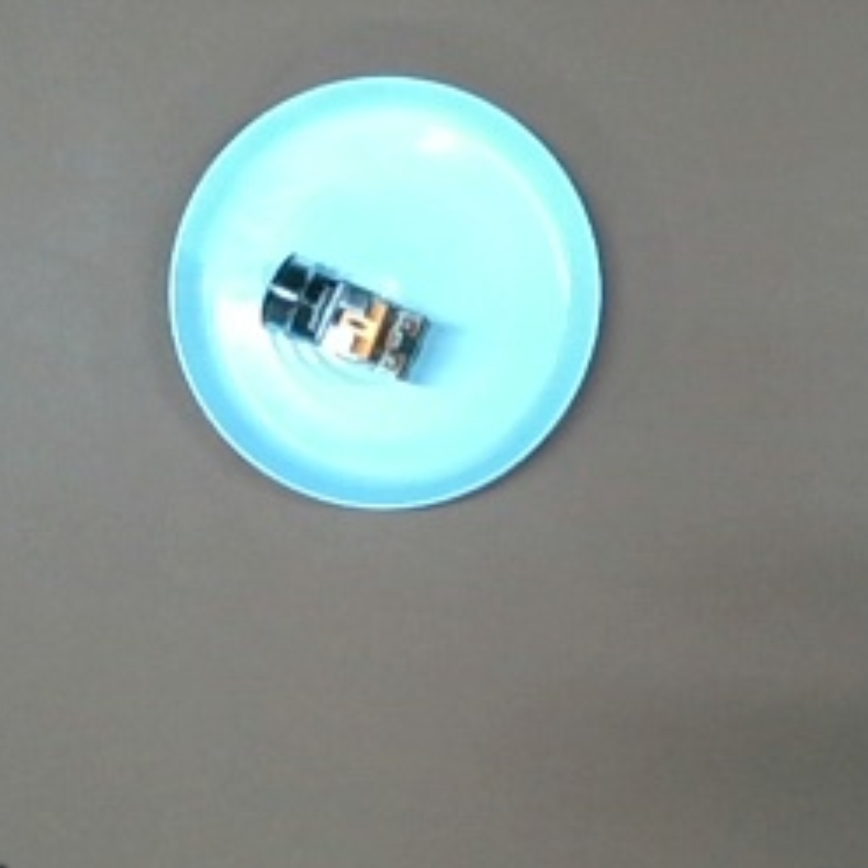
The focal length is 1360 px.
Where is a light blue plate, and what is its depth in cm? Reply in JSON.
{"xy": [397, 183], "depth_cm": 59.3}
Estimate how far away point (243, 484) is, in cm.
60.2
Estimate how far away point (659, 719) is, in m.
0.601
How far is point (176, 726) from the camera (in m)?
0.602
